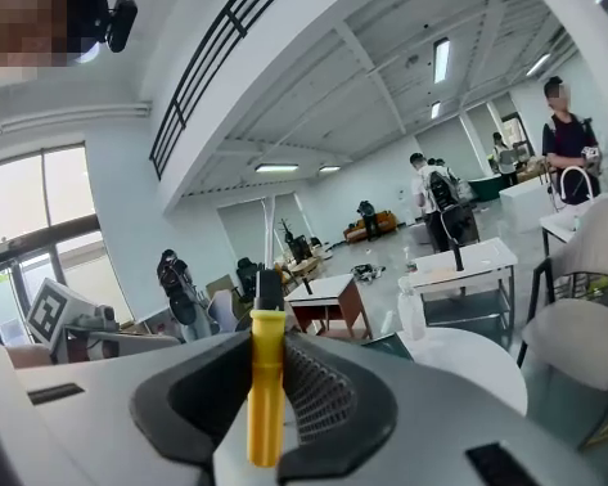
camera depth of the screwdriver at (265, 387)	0.09 meters.
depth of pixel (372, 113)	3.33 meters.
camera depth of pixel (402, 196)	5.08 meters.
